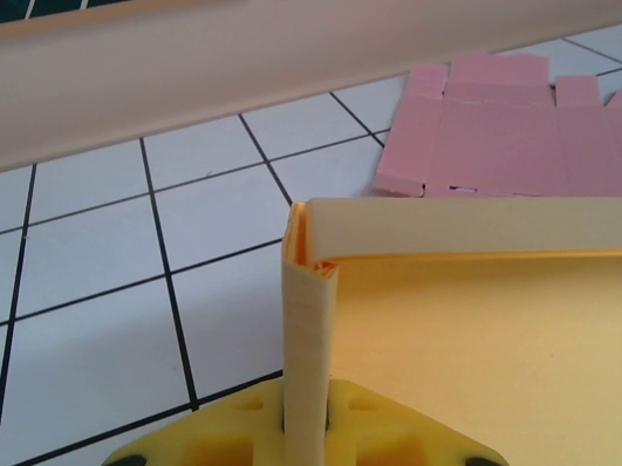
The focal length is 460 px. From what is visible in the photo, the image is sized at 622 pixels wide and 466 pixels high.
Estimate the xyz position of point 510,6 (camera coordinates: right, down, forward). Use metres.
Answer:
(0.236, -0.269, 0.553)

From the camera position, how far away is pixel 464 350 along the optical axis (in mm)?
109

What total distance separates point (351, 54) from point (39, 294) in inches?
15.54

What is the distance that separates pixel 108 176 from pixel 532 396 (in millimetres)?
379

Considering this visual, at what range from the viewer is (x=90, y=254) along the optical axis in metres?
0.325

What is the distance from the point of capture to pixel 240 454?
0.070 m

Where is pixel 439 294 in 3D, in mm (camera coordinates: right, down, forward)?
(29, 14, 105)

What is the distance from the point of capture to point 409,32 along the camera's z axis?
20.71 inches

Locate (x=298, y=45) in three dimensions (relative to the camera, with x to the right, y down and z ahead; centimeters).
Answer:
(-1.4, -19.9, 49.0)

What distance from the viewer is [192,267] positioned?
310 millimetres

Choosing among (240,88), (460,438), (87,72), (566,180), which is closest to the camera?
(460,438)

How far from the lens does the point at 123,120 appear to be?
0.470m

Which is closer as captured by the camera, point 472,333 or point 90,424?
point 472,333

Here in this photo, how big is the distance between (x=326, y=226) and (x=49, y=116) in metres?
0.465

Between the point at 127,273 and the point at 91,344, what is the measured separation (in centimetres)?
5.8

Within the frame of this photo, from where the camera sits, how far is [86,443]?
0.730ft

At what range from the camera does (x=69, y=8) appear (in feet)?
1.307

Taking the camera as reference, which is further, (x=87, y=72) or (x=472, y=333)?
(x=87, y=72)

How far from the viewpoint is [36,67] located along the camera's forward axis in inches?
16.36

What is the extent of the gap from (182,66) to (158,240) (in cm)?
21.5

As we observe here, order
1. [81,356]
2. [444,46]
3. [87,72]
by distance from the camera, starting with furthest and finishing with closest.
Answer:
[444,46]
[87,72]
[81,356]

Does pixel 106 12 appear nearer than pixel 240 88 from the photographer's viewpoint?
Yes
